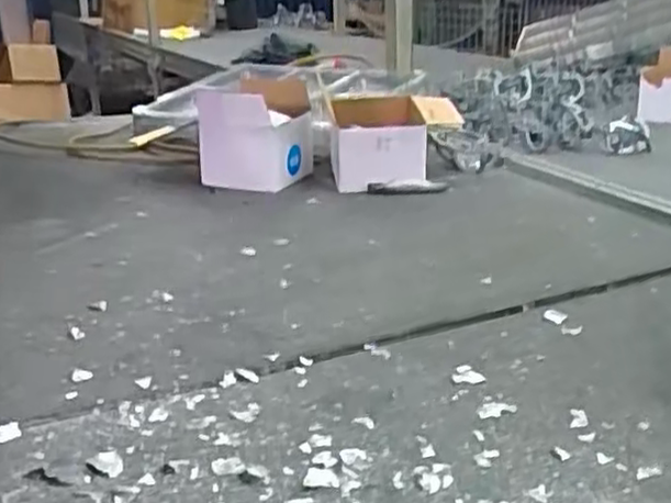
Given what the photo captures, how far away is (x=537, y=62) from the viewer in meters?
1.97

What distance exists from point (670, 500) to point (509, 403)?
13.9 cm

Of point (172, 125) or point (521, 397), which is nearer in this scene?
point (521, 397)

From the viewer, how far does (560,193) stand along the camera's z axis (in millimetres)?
1083

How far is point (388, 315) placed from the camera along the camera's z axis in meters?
0.77

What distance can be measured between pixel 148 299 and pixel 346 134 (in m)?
0.42

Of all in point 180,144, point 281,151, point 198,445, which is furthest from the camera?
point 180,144

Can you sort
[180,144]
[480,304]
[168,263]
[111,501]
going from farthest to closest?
[180,144] > [168,263] > [480,304] > [111,501]

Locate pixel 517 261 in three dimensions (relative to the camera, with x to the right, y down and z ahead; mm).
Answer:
(194, 11, 852)

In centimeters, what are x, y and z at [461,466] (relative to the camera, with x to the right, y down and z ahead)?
(8.4, 14.3, 53.3)

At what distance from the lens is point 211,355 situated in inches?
26.74

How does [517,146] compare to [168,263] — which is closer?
[168,263]

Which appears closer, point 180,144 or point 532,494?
point 532,494

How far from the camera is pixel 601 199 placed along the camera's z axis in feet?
3.45

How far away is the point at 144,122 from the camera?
4.585ft

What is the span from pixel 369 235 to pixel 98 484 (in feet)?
1.65

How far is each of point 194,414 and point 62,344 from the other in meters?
0.18

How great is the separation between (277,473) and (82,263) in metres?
0.44

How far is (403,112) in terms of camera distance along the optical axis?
120.0cm

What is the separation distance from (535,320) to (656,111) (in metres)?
1.05

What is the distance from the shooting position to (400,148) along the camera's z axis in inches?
43.75

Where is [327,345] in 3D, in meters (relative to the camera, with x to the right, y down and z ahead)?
(-0.007, 0.082, 0.700)

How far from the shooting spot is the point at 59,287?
2.659 feet
